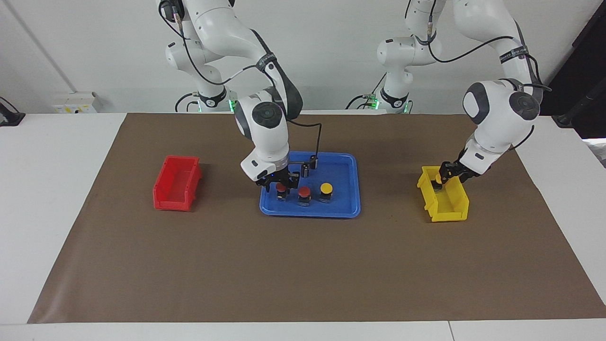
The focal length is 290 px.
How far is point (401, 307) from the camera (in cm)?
80.3
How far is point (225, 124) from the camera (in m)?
1.20
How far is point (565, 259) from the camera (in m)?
0.90
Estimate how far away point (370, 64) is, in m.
1.78
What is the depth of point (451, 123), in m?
1.22
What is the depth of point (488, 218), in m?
0.97
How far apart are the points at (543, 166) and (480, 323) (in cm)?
69.8
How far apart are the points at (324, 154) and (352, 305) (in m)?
0.52
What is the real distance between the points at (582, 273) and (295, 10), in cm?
157.2
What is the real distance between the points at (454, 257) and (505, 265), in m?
0.15
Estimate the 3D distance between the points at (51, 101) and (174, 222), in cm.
164.3
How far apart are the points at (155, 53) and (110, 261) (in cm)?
126.3
